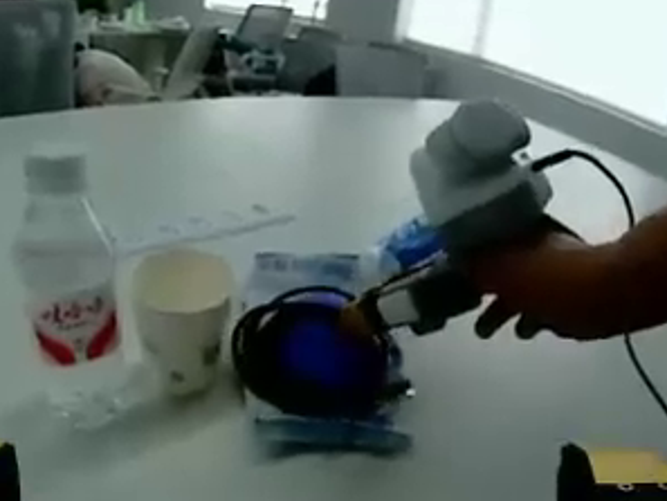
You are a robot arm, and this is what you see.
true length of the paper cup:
4.0 inches
